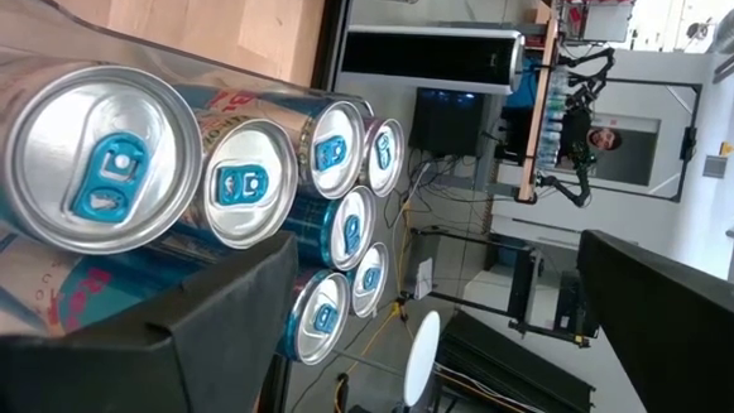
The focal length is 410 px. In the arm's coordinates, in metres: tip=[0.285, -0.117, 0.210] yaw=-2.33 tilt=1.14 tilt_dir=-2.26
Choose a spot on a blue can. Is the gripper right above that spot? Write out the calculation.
Blue can: pixel (330, 224)
Spot straight below the gripper: (209, 205)
Gap right in the picture: about 0.080 m
Gap up in the picture: about -0.039 m
Picture right, in the arm's axes = (cos(yaw), sin(yaw)) = (cos(-2.33), sin(-2.33)) = (-0.688, -0.725)
Picture up, in the arm's axes = (-sin(yaw), cos(yaw)) = (0.725, -0.688)
Move = gap right * picture right + gap up * picture up = 0.080 * (-0.688, -0.725) + (-0.039) * (0.725, -0.688) = (-0.083, -0.031) m
Target = tip + move = (0.285, -0.117) + (-0.083, -0.031) = (0.202, -0.148) m
Length of the move = sqrt((-0.083)^2 + (-0.031)^2) = 0.089 m
Lined up (within 0.02 m)? 0.089 >= 0.02, so no
